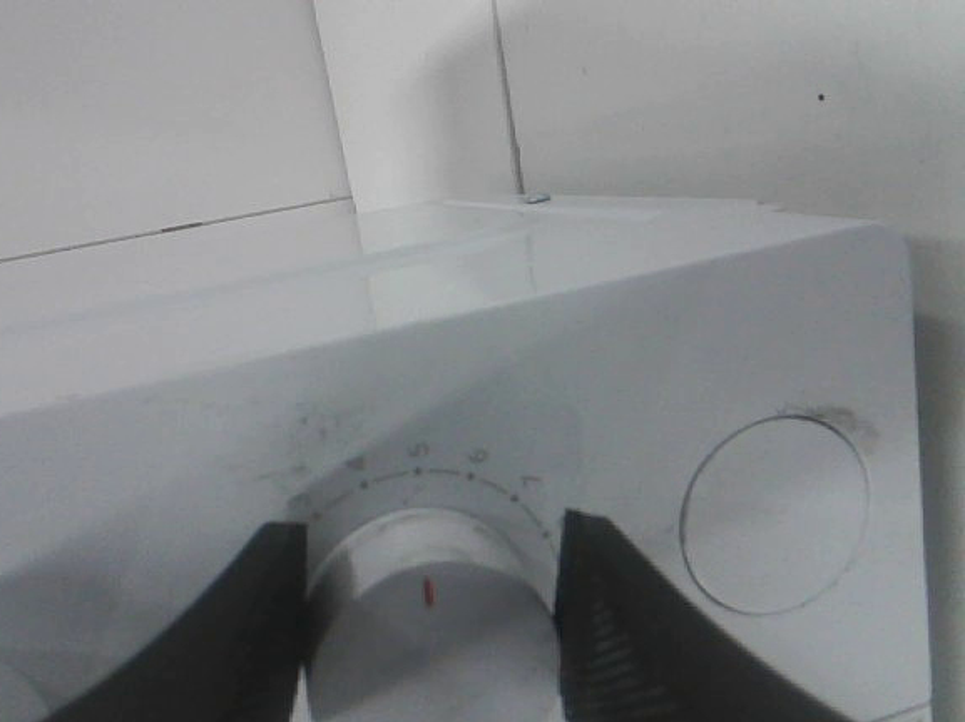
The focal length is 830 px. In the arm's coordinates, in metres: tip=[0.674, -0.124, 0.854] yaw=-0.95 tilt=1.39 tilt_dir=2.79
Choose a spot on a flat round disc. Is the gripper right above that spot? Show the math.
Flat round disc: pixel (773, 513)
Spot straight below the gripper: (431, 586)
Offset right in the picture ≈ -0.003 m
Offset up in the picture ≈ -0.010 m (as if seen from straight overhead; perspective puts the point's pixel above the landing spot)
Picture right, in the arm's axes = (cos(yaw), sin(yaw)) = (cos(-0.95), sin(-0.95)) = (0.582, -0.813)
Picture up, in the arm's axes = (-sin(yaw), cos(yaw)) = (0.813, 0.582)
Move = offset right × picture right + offset up × picture up = -0.003 × (0.582, -0.813) + (-0.010) × (0.813, 0.582) = (-0.010, -0.003) m
Target = tip + move = (0.674, -0.124) + (-0.010, -0.003) = (0.664, -0.127) m
Distance to move = √((-0.010)² + (-0.003)²) = 0.010 m
Lined up (within 0.02 m)? 0.010 < 0.02, so yes
